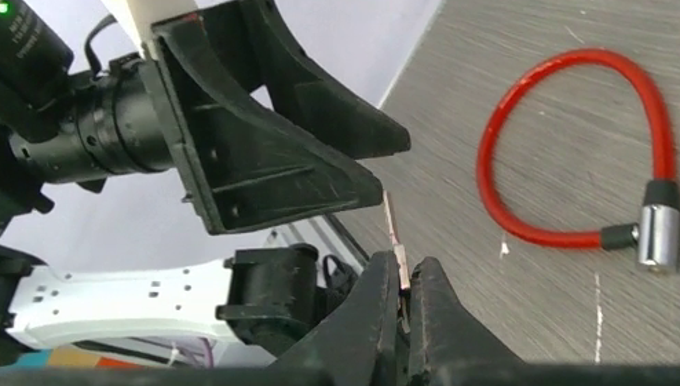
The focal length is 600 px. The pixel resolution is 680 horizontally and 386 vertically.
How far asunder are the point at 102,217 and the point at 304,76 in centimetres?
53.4

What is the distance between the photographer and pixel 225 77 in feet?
0.900

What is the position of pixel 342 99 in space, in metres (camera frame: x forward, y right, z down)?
(0.337, 0.002, -0.052)

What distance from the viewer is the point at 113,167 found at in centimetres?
33.5

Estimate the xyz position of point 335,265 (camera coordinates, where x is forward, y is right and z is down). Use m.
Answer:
(0.682, -0.003, 0.082)

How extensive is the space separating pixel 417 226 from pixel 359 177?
1.087 feet

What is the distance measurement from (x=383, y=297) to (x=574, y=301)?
1.136 feet

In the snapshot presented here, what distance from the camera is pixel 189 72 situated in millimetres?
267

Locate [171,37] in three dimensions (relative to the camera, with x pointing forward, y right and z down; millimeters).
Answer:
(265, -71, -66)

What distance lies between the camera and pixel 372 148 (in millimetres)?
343

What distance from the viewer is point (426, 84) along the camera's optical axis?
27.41 inches

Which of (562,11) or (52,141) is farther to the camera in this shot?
(562,11)

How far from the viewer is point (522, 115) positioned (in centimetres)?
53.3

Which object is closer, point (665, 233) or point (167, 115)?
point (167, 115)

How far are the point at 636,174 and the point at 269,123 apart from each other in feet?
0.916

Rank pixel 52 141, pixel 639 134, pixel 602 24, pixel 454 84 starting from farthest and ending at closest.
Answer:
1. pixel 454 84
2. pixel 602 24
3. pixel 639 134
4. pixel 52 141

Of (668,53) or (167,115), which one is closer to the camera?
(167,115)

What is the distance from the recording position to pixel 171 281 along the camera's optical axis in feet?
1.751

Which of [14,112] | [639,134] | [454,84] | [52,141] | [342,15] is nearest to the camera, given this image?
[14,112]

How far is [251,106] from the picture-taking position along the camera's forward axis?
27.5cm

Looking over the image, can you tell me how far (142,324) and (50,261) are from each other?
0.317 meters

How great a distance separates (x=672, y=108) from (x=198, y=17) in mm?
326

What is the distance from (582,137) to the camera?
0.462 m
